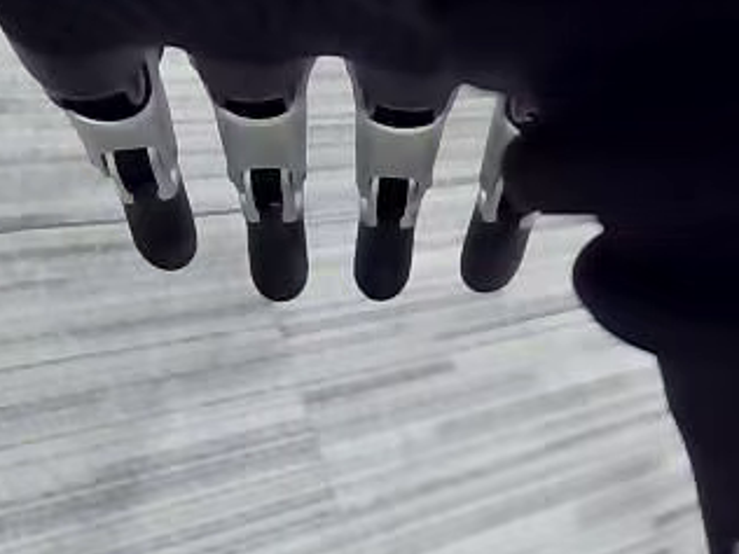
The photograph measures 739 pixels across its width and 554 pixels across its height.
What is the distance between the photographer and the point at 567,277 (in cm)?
80.0

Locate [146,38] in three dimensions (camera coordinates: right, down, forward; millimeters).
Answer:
(-25, -26, 88)

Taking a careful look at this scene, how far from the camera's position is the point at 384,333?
693 mm

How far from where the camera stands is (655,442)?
2.459ft

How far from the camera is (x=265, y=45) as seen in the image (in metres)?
0.083

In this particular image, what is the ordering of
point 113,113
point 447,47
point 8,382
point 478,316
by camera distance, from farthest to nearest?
point 478,316 > point 8,382 > point 113,113 > point 447,47

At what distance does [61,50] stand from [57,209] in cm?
59.1

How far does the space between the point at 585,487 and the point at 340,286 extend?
1.068 ft

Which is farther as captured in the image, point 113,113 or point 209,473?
point 209,473

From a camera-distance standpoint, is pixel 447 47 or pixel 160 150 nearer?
pixel 447 47

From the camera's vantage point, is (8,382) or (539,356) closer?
(8,382)

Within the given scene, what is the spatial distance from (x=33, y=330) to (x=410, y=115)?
54.2 centimetres

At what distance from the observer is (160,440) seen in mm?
584

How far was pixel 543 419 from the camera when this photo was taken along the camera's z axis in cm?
71.3

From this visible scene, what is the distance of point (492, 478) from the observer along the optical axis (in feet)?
2.191

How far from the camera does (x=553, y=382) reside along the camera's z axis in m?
0.737

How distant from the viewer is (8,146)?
0.644 meters

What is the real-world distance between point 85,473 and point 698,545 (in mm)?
616

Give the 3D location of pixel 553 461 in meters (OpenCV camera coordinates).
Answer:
(0.189, 0.189, 0.697)

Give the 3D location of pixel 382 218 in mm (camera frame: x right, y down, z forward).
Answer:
(3, -13, 164)

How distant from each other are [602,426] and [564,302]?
14.4cm

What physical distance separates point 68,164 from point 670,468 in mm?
670

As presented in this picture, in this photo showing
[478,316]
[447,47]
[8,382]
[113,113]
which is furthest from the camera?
[478,316]
